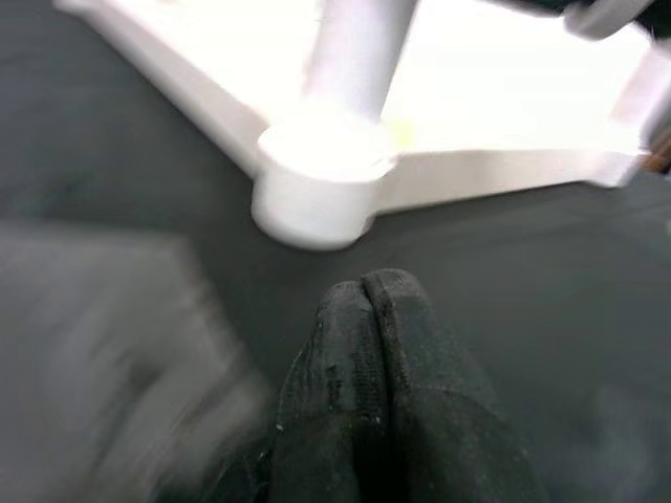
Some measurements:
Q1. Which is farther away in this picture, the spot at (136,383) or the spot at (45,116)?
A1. spot at (45,116)

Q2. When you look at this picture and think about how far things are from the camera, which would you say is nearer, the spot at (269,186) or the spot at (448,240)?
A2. spot at (269,186)

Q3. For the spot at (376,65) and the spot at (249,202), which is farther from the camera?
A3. spot at (249,202)

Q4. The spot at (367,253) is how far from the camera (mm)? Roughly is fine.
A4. 195

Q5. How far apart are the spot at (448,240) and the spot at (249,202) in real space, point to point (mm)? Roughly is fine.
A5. 104

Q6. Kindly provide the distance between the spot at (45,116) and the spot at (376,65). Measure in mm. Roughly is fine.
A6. 172

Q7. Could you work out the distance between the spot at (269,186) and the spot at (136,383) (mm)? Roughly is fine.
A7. 95

